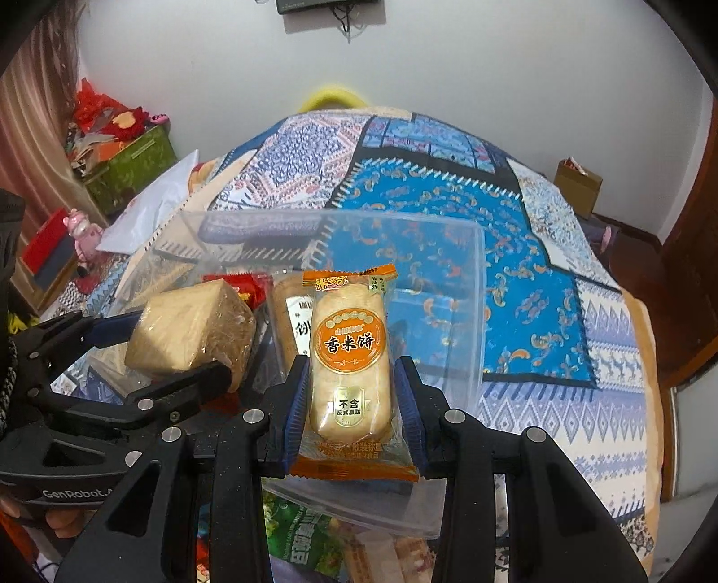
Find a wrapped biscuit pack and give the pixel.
x=291, y=322

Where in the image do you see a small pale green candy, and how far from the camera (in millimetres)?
No small pale green candy in this image.

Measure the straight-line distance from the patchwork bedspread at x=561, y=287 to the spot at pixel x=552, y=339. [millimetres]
62

